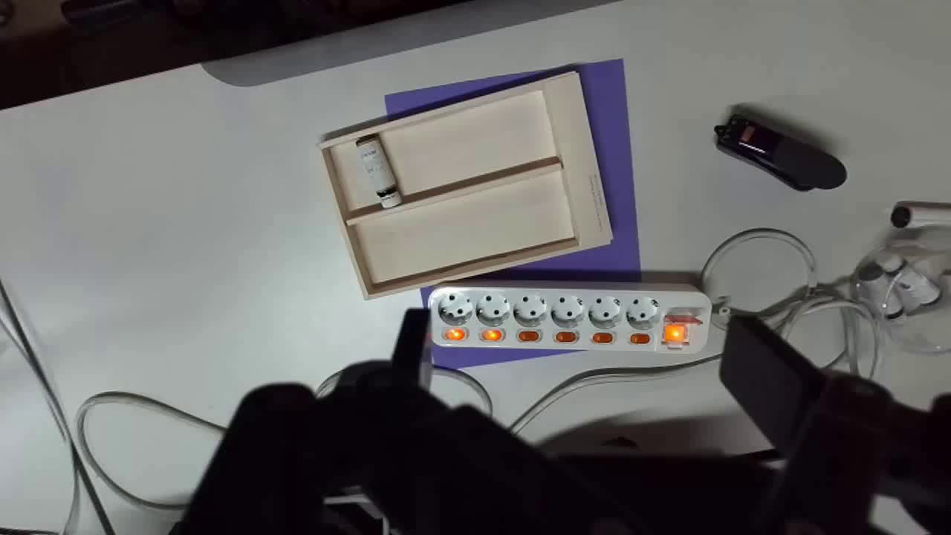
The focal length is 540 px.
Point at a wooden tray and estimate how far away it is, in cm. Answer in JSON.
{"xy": [578, 160], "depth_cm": 58.7}
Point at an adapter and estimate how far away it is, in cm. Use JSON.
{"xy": [567, 321], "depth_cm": 61.9}
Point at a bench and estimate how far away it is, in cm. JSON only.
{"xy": [223, 246], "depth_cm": 62.3}
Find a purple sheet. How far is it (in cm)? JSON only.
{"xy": [621, 179], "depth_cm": 60.4}
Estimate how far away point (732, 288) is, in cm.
63.9
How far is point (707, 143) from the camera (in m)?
0.59
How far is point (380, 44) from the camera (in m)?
0.57
